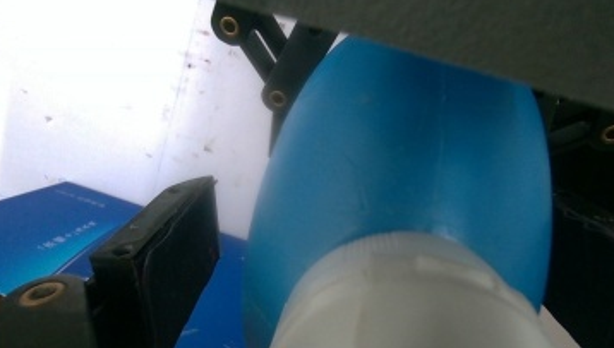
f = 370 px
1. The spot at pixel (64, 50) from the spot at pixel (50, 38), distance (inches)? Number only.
0.6
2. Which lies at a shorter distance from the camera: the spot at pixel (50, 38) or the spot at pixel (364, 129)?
spot at pixel (364, 129)
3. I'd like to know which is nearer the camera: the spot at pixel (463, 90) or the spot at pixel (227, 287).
spot at pixel (463, 90)
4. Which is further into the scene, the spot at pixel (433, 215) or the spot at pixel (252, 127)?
spot at pixel (252, 127)
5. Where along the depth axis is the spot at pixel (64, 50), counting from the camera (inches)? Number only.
13.6
